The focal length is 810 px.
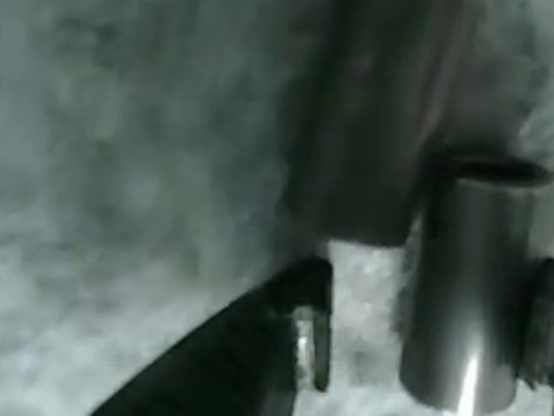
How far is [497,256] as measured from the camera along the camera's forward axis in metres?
0.106

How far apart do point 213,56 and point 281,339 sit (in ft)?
0.128

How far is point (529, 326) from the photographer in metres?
0.109

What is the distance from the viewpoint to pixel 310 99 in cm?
11.5

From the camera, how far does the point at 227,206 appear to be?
0.389 feet

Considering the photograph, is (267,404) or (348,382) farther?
(348,382)

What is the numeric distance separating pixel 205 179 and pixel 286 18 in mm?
25

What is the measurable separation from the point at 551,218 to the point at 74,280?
2.79 inches

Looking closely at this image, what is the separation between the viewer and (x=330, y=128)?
101 millimetres

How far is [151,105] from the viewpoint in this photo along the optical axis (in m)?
0.114

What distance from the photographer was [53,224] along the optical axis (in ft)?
0.388

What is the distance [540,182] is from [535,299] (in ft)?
0.053

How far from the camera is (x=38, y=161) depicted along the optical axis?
0.115 m

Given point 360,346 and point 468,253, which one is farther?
point 360,346

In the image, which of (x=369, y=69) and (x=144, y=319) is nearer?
(x=369, y=69)

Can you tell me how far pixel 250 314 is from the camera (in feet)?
0.357

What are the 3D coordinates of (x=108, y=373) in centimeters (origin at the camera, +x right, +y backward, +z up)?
(-2.4, -12.5, -2.4)

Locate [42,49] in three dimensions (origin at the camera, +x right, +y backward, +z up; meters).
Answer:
(-0.031, -0.111, 0.021)

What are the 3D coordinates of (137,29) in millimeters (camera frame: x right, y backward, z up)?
(-19, -111, 24)

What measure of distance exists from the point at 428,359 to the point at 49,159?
0.192 ft

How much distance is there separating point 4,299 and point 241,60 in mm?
47
